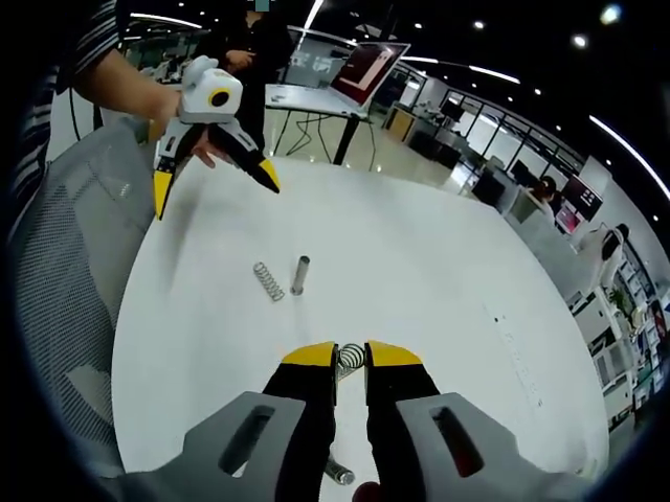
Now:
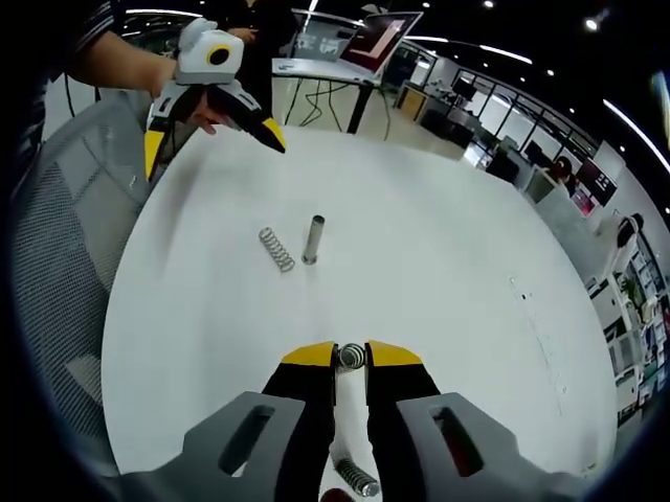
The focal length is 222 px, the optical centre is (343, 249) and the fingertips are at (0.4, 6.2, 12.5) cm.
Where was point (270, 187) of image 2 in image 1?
[263, 223]
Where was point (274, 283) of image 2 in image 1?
[266, 311]
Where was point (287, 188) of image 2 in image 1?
[279, 224]
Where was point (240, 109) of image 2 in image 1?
[238, 149]
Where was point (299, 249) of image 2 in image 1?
[288, 282]
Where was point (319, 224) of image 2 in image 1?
[305, 263]
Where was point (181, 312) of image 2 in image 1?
[185, 334]
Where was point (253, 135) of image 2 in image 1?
[251, 175]
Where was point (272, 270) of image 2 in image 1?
[265, 299]
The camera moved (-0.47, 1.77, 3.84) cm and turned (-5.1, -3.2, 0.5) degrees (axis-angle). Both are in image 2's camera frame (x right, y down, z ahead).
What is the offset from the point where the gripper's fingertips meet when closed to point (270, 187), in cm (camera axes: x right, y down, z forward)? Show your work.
Match in image 1: (263, 223)
Lens distortion: too large to triangulate
Estimated depth ≈ 29.4 cm
Right of the camera ≈ -10.3 cm
Down from the camera ≈ -8.7 cm
From the fingertips = (right, down, depth) − fingertips = (-10.3, -8.7, 29.4) − (0.4, 6.2, 12.5) = (-10.7, -14.9, 16.9) cm
Is that point where the fingertips would close? no
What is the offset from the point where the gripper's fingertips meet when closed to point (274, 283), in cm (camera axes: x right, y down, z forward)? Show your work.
Match in image 1: (266, 311)
Lens distortion: small
Without the rotation = (266, 311) rotated by (5.1, 3.2, -0.5) degrees = (281, 290)
Parallax in x = 281 − 274 = 7 px, too small to triangulate
Estimated depth ≈ 20.2 cm
Right of the camera ≈ -6.5 cm
Down from the camera ≈ 3.3 cm
From the fingertips = (right, down, depth) − fingertips = (-6.5, 3.3, 20.2) − (0.4, 6.2, 12.5) = (-6.9, -2.9, 7.7) cm
Is that point where the fingertips would close? no
